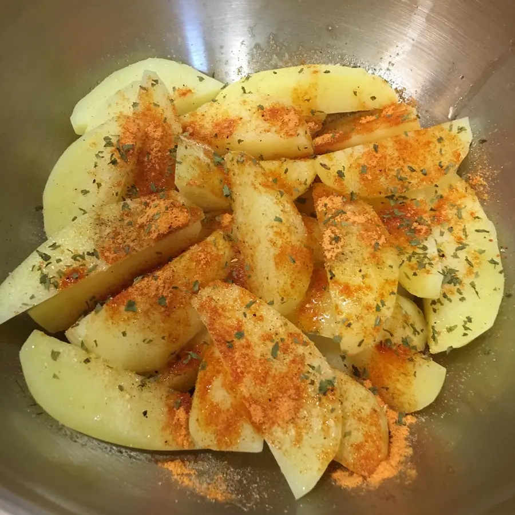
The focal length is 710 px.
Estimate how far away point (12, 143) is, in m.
0.344
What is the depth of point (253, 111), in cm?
33.4
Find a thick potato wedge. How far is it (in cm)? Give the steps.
Location: (277, 381)
Endpoints: (218, 282), (325, 469)
Size in pixels = √((325 - 218)² + (469 - 282)²) = 215 px
Actual size ≈ 8.3 cm
Distance from the camera = focal length × actual size / size in pixels = 710 × 8.3 / 215 = 27.4 cm
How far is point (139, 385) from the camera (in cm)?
28.5
